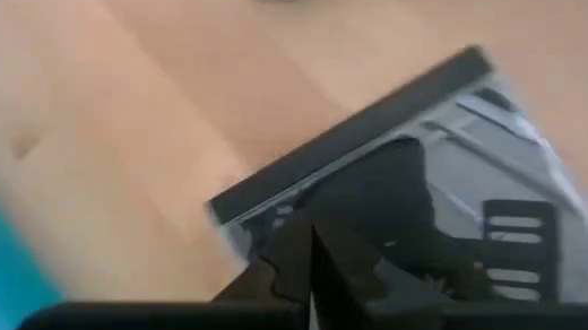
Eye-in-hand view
Prompt: between the spot at pixel (270, 18) and the spot at pixel (20, 61) which is further from camera
Response: The spot at pixel (20, 61).

Prompt: How far away does the spot at pixel (100, 259) sit from the point where this was shot (cm)? Round it. Spell it out.
Response: Eighteen centimetres.

Prompt: What's the camera depth reading for the spot at pixel (120, 127) (cm)? Round it. Spell it out.
Response: Eighteen centimetres.

Prompt: camera to the spot at pixel (25, 174) distance pls
Answer in cm. Round it. Spell it out.
Response: Nineteen centimetres.

Prompt: Please report the distance between the lens and the spot at pixel (554, 203). Answer in cm. Round it. Spell it out.
Response: Fourteen centimetres.

Prompt: Please tell me the depth of the spot at pixel (17, 132) as seen from the camera. Answer in cm. Round it. Spell it out.
Response: Nineteen centimetres.

Prompt: How far are the spot at pixel (120, 127) and the spot at pixel (270, 18) from each other (cm)? Round it. Spell it out.
Response: Nine centimetres.

